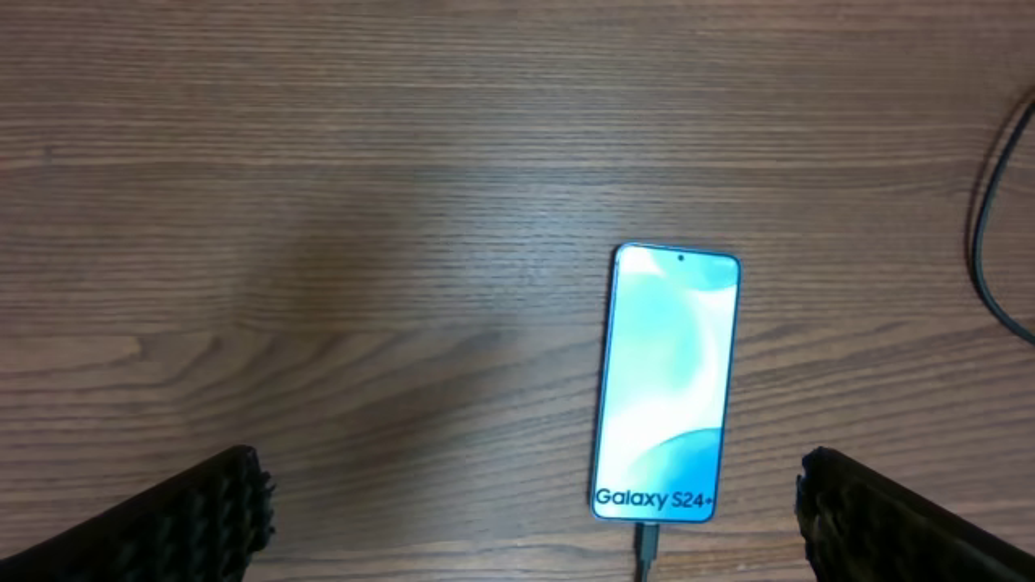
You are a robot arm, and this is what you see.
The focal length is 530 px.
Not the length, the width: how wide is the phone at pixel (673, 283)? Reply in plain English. The real-world width of the phone at pixel (673, 283) is close to 7.5 centimeters.
